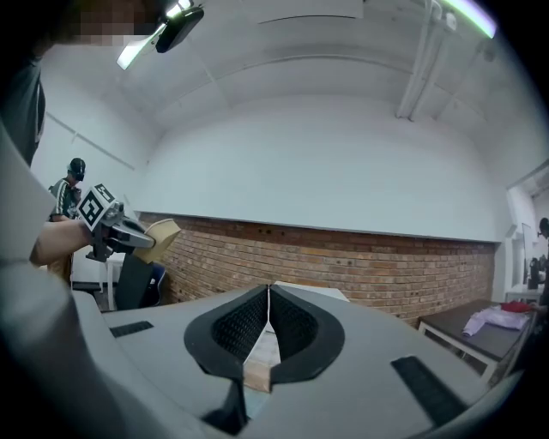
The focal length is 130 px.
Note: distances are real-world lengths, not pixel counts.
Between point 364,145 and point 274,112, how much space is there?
1.035 meters

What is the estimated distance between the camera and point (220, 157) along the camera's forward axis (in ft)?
4.096

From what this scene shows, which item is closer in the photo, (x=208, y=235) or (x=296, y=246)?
(x=296, y=246)

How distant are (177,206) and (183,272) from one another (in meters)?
0.736

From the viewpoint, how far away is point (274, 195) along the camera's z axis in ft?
3.275

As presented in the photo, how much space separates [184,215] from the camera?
126.9 centimetres

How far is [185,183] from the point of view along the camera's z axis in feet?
4.278

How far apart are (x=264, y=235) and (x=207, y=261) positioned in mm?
649

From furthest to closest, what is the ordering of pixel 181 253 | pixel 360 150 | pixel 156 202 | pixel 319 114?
1. pixel 156 202
2. pixel 181 253
3. pixel 319 114
4. pixel 360 150

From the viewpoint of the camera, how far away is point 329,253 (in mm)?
941

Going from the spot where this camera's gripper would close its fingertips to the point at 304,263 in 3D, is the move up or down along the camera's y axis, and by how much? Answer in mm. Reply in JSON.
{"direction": "down", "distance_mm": 293}

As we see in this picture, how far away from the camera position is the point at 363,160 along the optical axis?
907 millimetres

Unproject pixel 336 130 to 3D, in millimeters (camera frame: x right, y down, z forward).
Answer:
(606, -853, 1031)

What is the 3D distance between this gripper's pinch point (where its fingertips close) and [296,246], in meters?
0.942

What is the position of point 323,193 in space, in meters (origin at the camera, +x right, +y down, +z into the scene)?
(0.371, -0.193, 0.914)

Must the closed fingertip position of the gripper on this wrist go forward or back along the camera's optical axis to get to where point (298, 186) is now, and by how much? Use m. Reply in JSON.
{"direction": "forward", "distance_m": 0.864}

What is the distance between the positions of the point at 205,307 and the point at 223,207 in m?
1.112

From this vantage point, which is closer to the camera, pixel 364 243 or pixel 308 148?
pixel 364 243

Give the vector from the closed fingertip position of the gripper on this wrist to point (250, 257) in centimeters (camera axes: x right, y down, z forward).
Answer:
(-19.6, 27.7, 97.3)

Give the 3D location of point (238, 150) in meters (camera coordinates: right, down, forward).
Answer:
(-0.365, -0.708, 1.214)

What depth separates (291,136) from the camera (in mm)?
1110

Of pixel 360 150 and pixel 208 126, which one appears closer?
pixel 360 150

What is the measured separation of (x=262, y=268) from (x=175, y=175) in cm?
159.0

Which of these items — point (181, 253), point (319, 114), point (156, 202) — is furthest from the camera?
point (156, 202)

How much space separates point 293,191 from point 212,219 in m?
0.872

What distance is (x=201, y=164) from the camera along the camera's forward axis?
130.8 centimetres

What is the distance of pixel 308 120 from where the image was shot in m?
1.127
